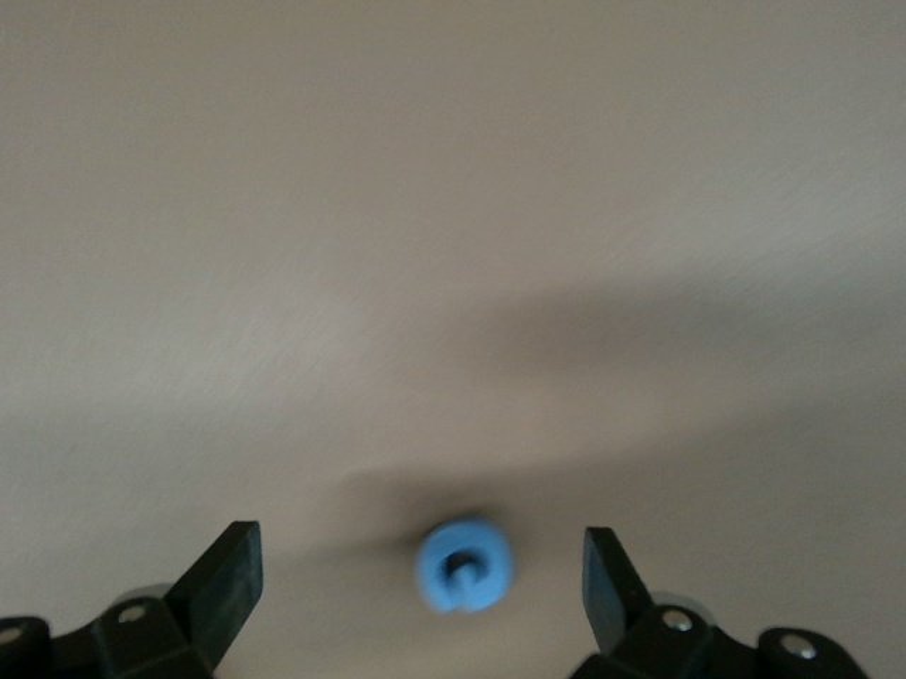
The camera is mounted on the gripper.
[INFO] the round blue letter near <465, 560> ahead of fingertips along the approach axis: 3.6 centimeters
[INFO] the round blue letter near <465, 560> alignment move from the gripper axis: Right: 1.3 centimeters / down: 2.1 centimeters
